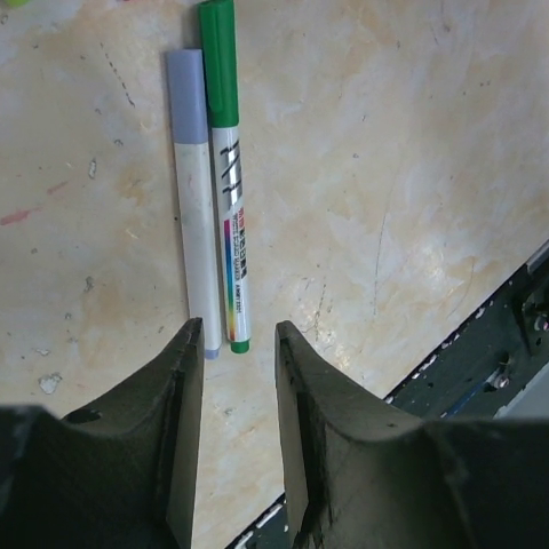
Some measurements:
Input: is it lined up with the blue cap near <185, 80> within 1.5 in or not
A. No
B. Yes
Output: A
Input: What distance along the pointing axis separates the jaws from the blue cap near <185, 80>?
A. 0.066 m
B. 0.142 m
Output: A
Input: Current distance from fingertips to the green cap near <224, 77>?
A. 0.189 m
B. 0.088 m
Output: B
